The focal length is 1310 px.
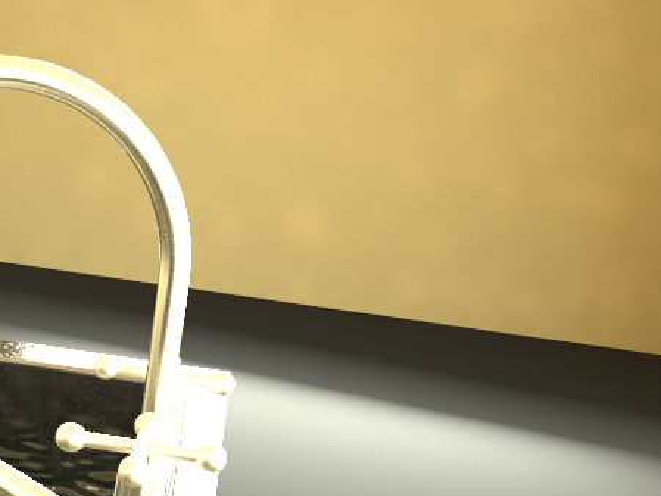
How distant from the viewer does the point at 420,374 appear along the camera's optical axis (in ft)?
16.9

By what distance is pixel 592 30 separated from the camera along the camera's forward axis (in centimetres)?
595

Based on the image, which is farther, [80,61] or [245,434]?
[80,61]

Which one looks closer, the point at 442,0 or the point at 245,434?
the point at 245,434

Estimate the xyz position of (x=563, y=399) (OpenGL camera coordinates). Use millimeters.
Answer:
(878, -572, -5117)

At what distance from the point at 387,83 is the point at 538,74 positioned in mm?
676

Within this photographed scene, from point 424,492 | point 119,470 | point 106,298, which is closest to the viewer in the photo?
point 119,470

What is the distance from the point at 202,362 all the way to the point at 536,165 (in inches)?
79.9

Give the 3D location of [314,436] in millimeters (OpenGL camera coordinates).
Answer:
(-54, -590, -4161)

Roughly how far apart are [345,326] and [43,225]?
1.48 m

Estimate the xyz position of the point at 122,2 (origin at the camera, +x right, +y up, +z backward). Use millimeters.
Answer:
(-942, 1118, -5836)

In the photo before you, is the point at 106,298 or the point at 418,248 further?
the point at 418,248

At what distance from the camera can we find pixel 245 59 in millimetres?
5905

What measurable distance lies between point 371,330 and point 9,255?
1.72 m

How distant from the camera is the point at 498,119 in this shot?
6.00 meters

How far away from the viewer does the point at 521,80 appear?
19.6ft

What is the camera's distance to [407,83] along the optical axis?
595 centimetres

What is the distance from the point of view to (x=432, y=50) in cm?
594

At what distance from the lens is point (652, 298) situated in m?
6.17

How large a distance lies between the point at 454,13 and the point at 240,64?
989mm

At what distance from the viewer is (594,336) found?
20.3 ft

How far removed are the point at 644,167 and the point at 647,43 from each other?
56 cm

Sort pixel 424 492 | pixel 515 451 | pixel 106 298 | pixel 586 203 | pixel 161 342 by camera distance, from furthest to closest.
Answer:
pixel 586 203 > pixel 106 298 > pixel 515 451 > pixel 424 492 > pixel 161 342
